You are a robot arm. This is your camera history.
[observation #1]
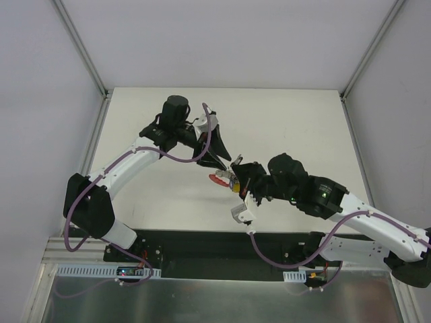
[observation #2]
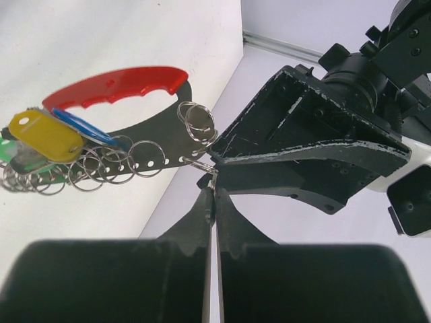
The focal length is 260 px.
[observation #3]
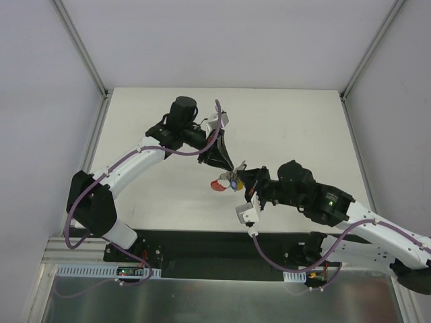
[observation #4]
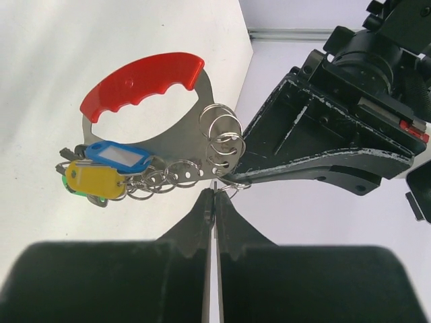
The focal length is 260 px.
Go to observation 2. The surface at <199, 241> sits 8 centimetres from the camera.
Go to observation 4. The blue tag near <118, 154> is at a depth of 15 centimetres.
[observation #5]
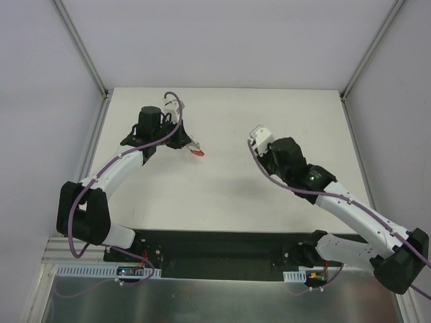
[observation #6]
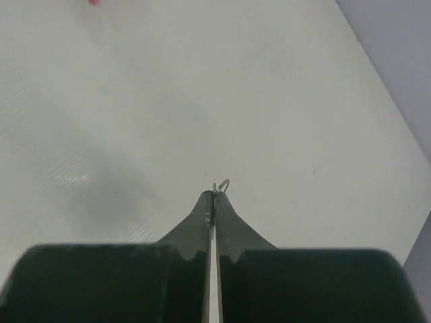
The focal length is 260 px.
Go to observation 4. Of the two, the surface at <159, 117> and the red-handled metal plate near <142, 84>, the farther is the surface at <159, 117>.
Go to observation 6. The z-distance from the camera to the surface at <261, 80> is 42 centimetres.
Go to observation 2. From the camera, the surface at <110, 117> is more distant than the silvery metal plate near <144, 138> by 29 centimetres.
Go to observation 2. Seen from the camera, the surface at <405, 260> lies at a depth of 64 centimetres.
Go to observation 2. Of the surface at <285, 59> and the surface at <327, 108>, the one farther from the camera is the surface at <285, 59>.
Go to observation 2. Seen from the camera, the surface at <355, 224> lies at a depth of 68 centimetres.
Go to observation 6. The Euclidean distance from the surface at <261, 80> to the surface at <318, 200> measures 22 centimetres.
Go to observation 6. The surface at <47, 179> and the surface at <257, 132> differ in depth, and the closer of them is the surface at <47, 179>.
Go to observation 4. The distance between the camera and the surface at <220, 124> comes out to 15 centimetres.
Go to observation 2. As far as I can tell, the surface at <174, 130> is 16 centimetres from the camera.
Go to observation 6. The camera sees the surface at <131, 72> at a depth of 33 centimetres.
